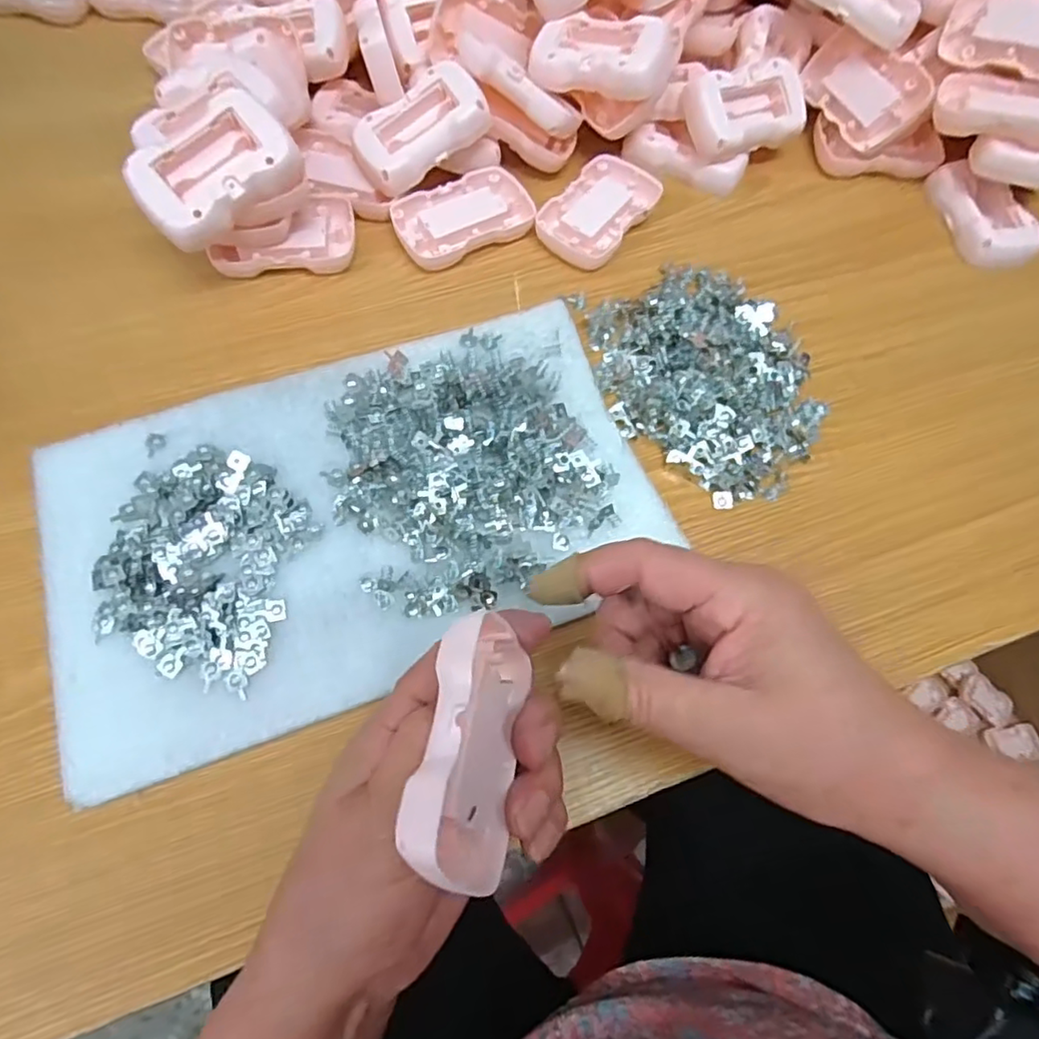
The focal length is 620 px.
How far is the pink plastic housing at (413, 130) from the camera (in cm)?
39.3
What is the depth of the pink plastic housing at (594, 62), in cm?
39.9
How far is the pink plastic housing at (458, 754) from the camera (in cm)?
21.6
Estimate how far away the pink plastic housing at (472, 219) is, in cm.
40.5
